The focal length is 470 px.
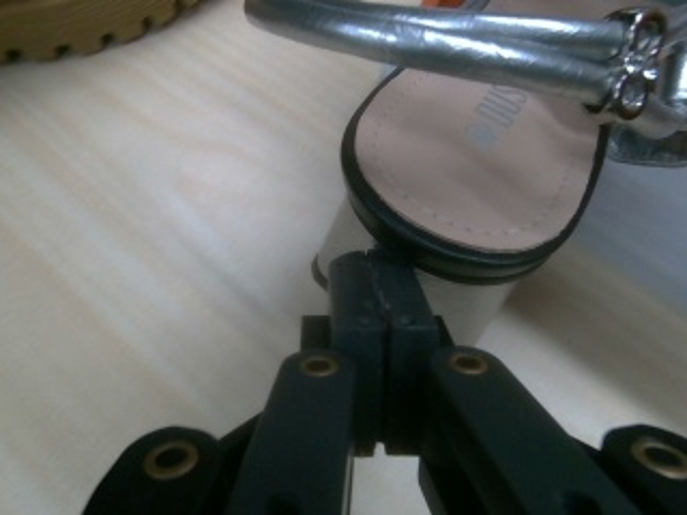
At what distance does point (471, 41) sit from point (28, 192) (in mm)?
166

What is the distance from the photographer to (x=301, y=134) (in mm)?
186

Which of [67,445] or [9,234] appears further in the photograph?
[9,234]

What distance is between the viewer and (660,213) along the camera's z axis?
16.6 centimetres

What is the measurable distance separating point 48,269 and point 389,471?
5.15 inches

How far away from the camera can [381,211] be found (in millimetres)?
89

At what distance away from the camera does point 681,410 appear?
0.493ft

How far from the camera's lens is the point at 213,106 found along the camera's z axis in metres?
0.189

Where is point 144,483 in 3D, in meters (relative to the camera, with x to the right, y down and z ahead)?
(-0.022, 0.025, 0.051)

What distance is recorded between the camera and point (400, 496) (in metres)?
0.134

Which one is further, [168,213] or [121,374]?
[168,213]

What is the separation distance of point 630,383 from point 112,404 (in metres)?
0.163

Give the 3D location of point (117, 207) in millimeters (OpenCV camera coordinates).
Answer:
(-83, -19, 168)

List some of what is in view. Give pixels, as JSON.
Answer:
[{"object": "silver sandal", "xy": [484, 162]}]

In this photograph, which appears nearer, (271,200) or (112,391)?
(112,391)

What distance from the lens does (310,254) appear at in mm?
164

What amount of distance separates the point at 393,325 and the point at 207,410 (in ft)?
0.290

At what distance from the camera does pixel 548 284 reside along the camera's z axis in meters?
0.165
